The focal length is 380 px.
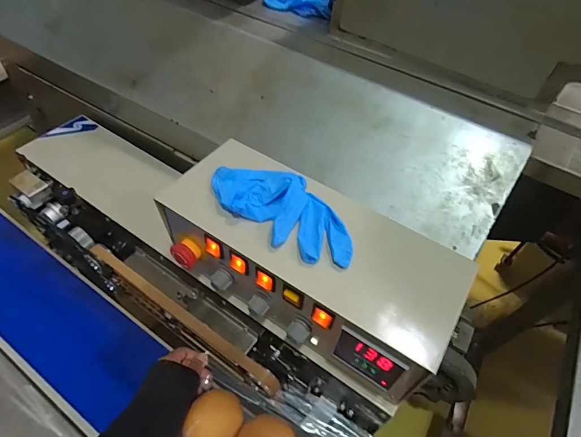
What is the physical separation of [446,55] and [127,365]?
28.26 inches

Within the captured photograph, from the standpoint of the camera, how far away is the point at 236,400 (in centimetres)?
52.7

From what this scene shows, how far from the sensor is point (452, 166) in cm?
50.7

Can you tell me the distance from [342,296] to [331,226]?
0.254 feet

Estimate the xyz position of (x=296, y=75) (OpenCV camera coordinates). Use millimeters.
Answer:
(10, -219, 577)

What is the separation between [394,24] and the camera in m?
0.59

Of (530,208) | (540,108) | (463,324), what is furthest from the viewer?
(530,208)

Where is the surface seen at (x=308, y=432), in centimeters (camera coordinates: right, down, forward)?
(2.4, 28.3, 50.1)

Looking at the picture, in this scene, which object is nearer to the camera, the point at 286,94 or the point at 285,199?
the point at 285,199

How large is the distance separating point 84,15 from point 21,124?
70.5cm

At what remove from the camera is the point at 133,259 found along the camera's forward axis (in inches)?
23.79

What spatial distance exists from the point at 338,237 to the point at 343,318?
0.280 feet

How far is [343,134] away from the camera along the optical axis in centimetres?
55.7

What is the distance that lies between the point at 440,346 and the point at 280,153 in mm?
348

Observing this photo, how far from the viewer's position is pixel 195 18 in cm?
65.3

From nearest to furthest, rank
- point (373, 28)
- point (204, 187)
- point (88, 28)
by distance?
1. point (204, 187)
2. point (373, 28)
3. point (88, 28)

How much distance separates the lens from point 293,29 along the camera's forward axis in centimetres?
64.2

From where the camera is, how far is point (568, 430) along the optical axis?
1.745ft

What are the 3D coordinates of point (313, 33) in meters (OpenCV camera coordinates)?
(0.039, -0.311, 0.635)

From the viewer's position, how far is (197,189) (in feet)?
1.47

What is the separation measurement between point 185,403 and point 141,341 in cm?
21.5
